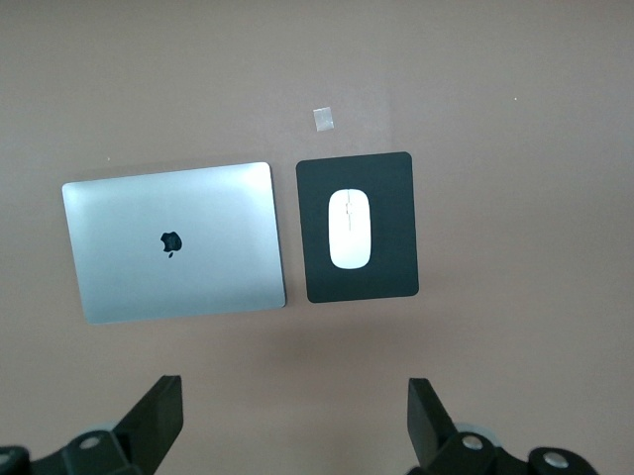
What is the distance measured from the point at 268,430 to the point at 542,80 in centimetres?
64.7

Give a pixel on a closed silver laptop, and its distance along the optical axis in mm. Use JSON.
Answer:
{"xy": [174, 240], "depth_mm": 552}

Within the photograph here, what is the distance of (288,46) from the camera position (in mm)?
520

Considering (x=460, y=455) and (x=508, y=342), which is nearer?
(x=460, y=455)

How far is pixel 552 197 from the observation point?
537 mm

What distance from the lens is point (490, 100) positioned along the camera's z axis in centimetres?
52.1

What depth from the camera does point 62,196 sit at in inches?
21.98

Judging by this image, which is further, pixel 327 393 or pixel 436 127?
pixel 327 393

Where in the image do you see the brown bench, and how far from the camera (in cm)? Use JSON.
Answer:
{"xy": [515, 118], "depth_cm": 52.4}

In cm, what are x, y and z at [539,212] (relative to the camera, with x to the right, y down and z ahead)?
(31.1, -4.2, 54.0)

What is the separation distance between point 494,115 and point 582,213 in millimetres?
188

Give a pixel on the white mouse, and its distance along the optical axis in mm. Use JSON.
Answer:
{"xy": [349, 228], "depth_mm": 550}

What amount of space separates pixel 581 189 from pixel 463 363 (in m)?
0.301

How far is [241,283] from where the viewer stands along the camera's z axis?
1.829 ft

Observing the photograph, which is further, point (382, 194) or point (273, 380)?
point (273, 380)

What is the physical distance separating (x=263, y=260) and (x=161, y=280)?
153mm

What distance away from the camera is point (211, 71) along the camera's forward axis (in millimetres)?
528

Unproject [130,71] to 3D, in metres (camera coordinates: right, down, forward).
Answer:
(-0.265, -0.237, 0.531)

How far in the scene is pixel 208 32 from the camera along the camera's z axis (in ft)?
1.708

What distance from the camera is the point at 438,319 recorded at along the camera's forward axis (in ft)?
1.857
